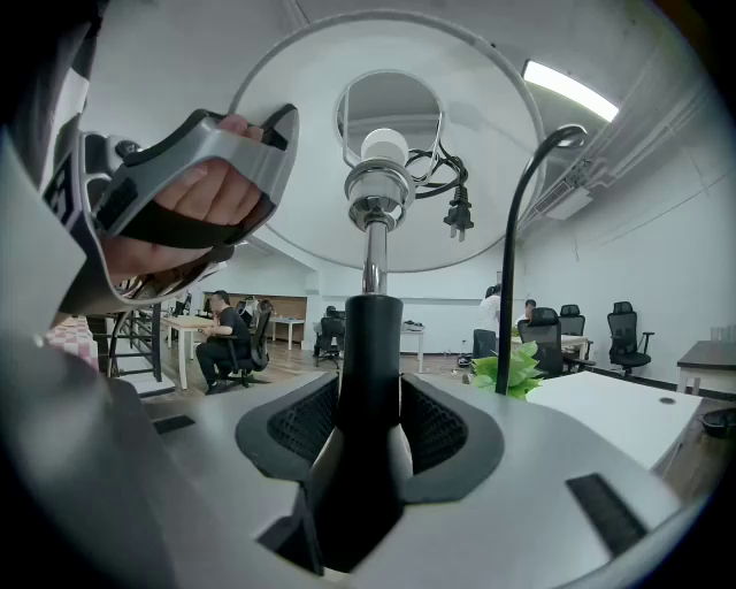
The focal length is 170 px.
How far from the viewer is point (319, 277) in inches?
181.63

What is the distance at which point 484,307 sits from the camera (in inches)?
86.34

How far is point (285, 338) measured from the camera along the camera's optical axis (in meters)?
4.75

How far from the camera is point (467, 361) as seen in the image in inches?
119.87

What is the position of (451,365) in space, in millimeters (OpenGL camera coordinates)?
(1666, -1507, -3162)

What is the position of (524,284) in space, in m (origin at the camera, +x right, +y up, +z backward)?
(3.996, 0.147, -3.575)

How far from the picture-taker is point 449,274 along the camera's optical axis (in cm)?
410.9

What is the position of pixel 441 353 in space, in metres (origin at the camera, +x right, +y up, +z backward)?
(1.774, -1.551, -3.953)

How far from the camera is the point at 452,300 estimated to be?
13.367ft

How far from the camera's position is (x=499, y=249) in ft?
12.76

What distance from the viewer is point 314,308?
457.9cm

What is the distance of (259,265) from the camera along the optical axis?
15.631 feet
